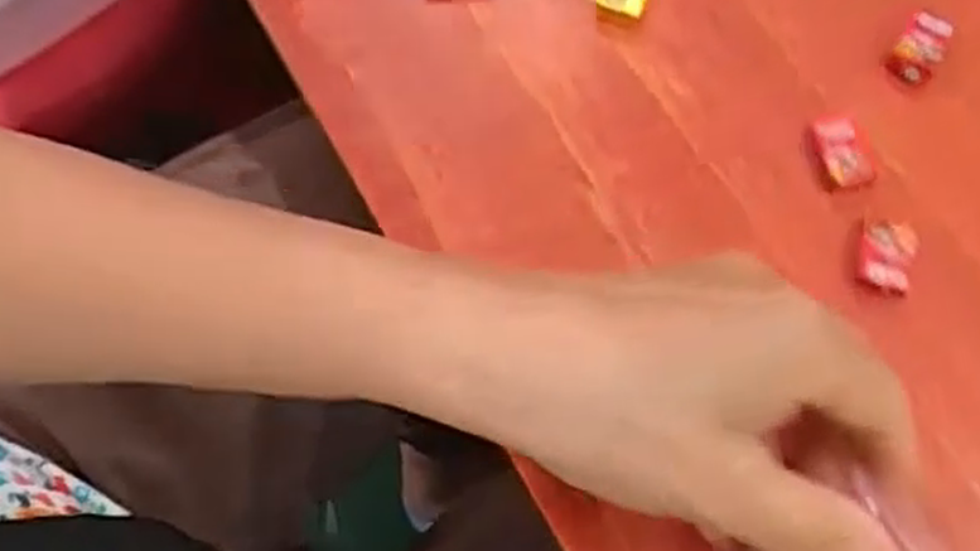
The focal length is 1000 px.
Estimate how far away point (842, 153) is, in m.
0.342
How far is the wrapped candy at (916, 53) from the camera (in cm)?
36.6
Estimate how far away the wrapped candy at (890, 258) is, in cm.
32.8
